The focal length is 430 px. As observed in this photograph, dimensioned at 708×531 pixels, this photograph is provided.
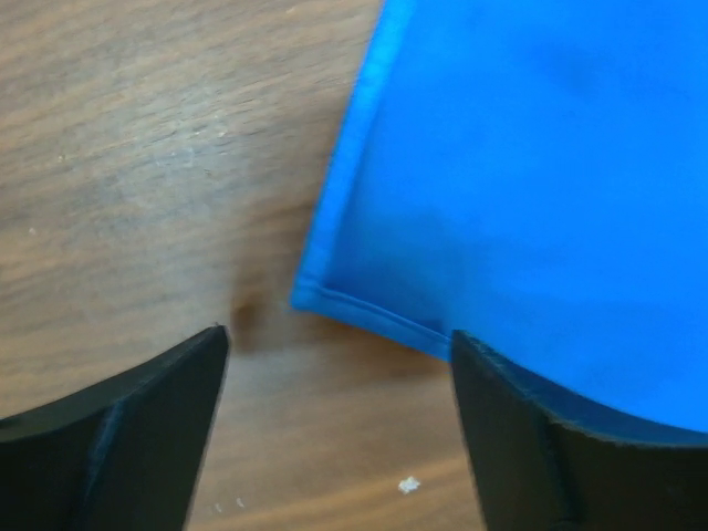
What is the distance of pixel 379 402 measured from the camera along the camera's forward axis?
0.558ft

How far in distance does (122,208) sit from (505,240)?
13.2cm

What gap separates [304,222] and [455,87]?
0.065 m

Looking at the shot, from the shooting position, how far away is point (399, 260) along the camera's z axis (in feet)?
0.499

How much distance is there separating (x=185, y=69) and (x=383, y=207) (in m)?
0.076

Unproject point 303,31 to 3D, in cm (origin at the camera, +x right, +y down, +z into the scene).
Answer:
(-1.7, -7.2, 13.0)

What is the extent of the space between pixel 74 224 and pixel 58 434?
0.104m

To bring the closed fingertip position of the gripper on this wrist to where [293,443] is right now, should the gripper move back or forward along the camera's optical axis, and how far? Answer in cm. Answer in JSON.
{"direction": "forward", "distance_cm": 2.7}

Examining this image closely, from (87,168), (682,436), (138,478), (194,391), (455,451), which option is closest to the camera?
(682,436)

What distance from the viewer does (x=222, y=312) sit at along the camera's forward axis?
15.7cm

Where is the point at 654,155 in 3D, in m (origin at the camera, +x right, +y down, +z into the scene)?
(0.098, -0.038, 0.142)

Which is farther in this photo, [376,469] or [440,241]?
[376,469]

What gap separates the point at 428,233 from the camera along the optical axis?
149mm

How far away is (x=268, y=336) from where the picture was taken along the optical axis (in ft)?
0.527

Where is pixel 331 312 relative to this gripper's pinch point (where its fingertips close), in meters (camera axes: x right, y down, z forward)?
(-0.002, -0.009, 0.005)

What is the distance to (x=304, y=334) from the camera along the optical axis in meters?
0.161

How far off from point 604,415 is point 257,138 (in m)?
0.121

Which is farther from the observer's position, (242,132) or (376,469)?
(376,469)

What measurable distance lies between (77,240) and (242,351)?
0.226 ft

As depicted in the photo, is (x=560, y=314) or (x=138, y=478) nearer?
(x=138, y=478)

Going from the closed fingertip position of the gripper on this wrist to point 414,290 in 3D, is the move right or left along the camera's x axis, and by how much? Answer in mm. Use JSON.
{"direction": "right", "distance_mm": 27}

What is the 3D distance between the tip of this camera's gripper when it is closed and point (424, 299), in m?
0.035

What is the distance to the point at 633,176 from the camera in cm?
14.4

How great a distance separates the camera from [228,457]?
0.581 feet

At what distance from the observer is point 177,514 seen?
110 mm

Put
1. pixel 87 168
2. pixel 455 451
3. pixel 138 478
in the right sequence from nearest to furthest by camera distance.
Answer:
pixel 138 478, pixel 87 168, pixel 455 451

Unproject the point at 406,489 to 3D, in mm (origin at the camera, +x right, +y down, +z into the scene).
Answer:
(19, 95, 184)
